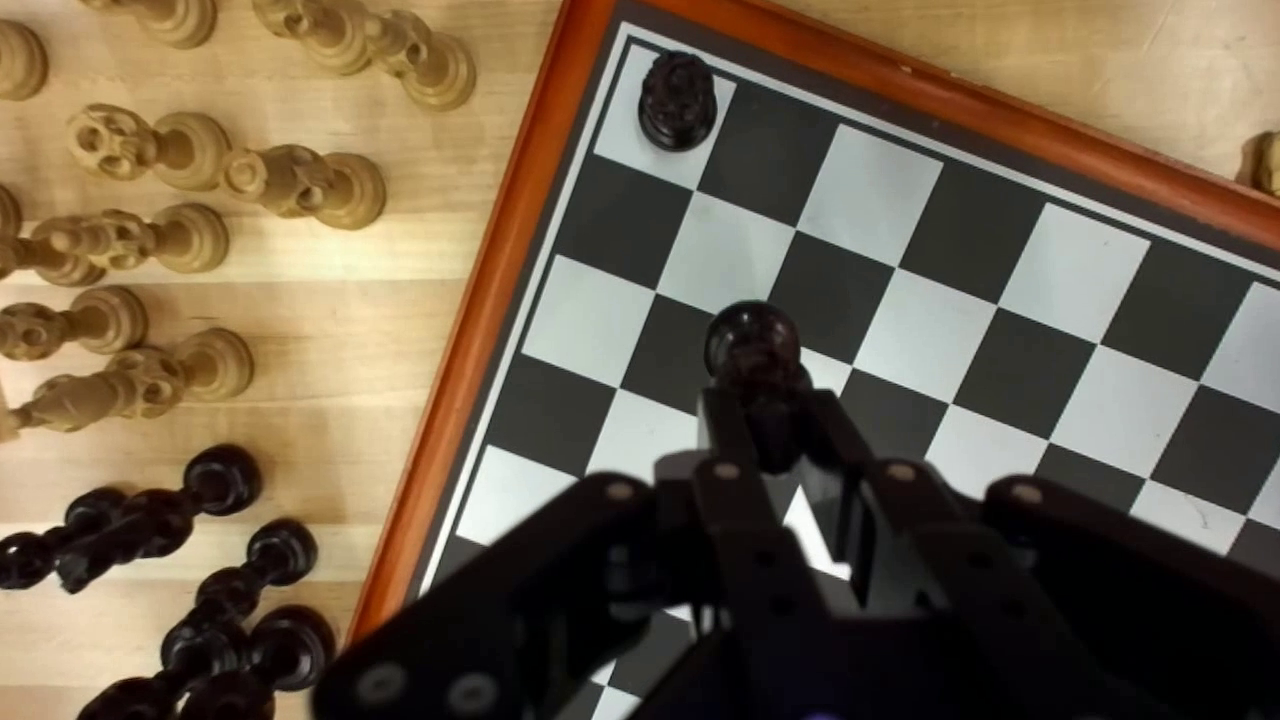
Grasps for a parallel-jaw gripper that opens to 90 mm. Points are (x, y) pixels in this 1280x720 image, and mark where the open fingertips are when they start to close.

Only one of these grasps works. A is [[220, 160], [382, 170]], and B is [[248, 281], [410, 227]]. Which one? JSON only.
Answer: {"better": "A", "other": "misses"}

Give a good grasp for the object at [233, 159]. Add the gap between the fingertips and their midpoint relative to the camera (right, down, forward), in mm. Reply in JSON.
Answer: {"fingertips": [[295, 251], [306, 116]], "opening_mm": 45, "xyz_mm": [-115, -60, 249]}

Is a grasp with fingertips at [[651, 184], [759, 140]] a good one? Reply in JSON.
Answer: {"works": false, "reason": "slips"}

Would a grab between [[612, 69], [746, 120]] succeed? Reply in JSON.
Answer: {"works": true}

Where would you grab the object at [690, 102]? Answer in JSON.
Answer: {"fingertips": [[612, 108], [746, 95]]}

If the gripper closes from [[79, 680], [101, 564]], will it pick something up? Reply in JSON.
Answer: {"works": false, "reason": "finger_hits_object"}

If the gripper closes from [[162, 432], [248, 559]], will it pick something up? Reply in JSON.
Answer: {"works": false, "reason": "misses"}

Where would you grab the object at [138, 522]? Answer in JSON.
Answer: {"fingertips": [[88, 504], [186, 552]]}

